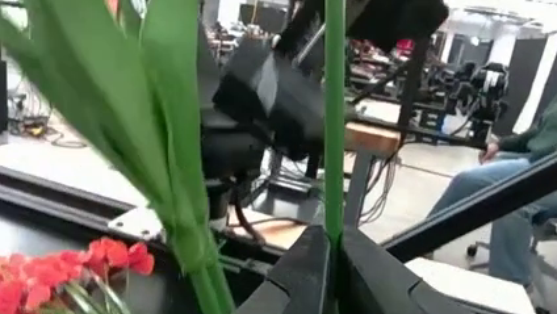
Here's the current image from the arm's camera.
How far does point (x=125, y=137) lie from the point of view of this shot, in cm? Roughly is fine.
~11cm.
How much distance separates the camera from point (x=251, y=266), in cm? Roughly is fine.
~41cm.
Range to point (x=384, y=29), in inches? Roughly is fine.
~8in.
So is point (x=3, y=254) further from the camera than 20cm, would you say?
Yep.
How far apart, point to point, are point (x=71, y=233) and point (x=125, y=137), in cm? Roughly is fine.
~39cm.
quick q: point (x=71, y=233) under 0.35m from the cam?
Nope.
